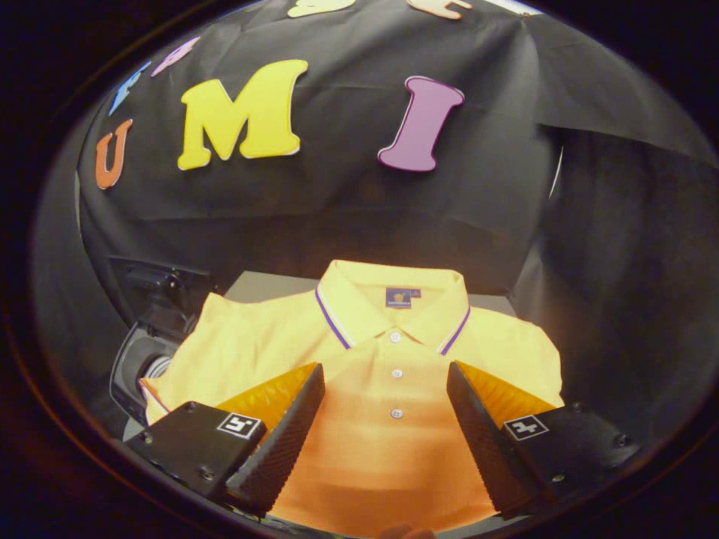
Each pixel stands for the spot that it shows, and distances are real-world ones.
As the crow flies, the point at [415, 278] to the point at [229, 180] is 21.7 inches.
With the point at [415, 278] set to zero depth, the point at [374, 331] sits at -1.9 inches.
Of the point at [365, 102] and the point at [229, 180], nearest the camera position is the point at [365, 102].
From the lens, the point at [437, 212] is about 21.4 inches away.
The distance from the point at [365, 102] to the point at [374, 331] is 20.3 inches.
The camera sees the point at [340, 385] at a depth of 6.0 inches.
